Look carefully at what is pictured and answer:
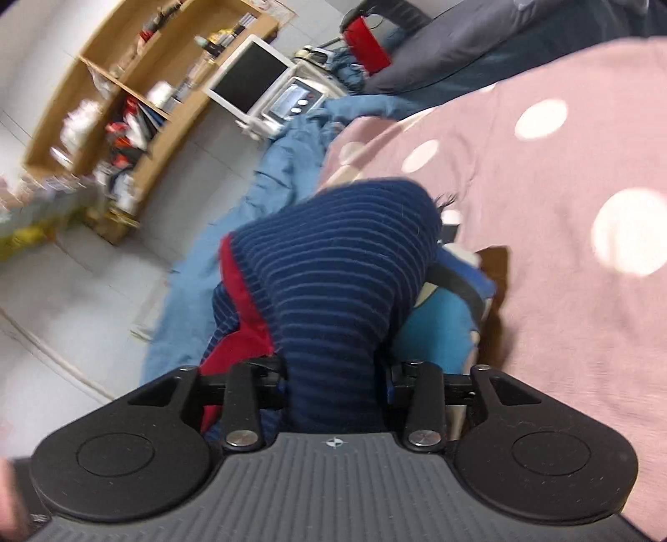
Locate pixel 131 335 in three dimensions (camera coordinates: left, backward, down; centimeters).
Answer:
(74.1, -92.4, 24.6)

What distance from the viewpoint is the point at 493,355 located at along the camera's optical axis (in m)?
0.17

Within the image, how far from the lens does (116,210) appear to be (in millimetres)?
1155

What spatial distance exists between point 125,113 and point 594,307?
1.64m

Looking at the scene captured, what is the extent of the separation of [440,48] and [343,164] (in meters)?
0.65

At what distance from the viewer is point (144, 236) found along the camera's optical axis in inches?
56.32

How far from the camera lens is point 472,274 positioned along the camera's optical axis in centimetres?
13.6

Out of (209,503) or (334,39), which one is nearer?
(209,503)

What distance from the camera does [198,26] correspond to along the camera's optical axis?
105.6cm

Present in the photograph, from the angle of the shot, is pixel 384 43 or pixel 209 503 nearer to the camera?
pixel 209 503

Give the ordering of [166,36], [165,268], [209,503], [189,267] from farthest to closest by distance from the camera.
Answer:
[165,268]
[166,36]
[189,267]
[209,503]

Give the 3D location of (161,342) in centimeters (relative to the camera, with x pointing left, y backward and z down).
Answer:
(37.2, -56.7, 15.8)

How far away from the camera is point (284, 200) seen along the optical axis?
705 millimetres

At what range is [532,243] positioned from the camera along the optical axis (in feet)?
0.66

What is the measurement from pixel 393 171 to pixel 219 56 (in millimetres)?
1215

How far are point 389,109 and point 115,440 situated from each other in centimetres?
79.1

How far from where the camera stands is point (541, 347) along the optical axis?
0.504 feet

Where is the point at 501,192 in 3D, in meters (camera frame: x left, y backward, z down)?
(-0.153, -0.255, -0.070)

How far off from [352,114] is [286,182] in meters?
0.23

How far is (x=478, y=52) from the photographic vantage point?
66.9 cm

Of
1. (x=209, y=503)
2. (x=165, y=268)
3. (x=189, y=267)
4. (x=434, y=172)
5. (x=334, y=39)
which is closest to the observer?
(x=209, y=503)

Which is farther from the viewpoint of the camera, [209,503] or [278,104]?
[278,104]

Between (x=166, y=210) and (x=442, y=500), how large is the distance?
1.69 m
